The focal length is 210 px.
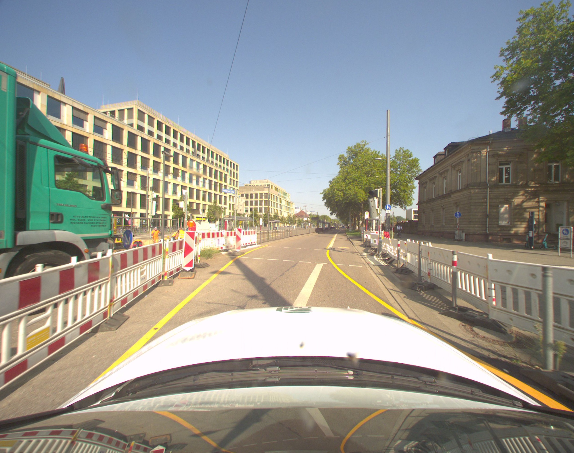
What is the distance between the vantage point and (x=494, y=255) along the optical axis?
1294 centimetres

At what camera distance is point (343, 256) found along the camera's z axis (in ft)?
39.5

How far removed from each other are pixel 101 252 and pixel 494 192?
93.9 feet

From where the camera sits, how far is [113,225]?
4.86 m

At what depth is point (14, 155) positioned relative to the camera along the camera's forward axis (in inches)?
121

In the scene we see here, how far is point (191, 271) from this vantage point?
20.2 feet

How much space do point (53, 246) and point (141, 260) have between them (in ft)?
15.2

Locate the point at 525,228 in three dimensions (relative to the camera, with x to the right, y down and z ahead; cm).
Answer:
(2166, 27, 1983)

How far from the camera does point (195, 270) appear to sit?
6.25 m

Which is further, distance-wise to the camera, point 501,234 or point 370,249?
point 501,234

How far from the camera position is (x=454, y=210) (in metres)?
24.4

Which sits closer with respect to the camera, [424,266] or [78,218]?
[78,218]

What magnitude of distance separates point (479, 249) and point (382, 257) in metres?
9.96

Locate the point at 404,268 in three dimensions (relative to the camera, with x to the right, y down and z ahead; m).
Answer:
(4.14, 1.55, 7.81)

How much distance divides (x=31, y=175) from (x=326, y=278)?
6.62m

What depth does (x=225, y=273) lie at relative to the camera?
7163 mm

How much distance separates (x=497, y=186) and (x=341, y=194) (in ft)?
68.5

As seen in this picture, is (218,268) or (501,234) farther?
(501,234)

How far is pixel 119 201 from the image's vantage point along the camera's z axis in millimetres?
4836

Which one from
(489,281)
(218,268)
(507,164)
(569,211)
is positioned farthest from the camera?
(507,164)

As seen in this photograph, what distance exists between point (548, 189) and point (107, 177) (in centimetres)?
3119

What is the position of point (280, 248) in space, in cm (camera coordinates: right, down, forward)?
(-71, 162, 1505)

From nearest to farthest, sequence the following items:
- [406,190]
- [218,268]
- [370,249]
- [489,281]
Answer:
[489,281], [218,268], [370,249], [406,190]
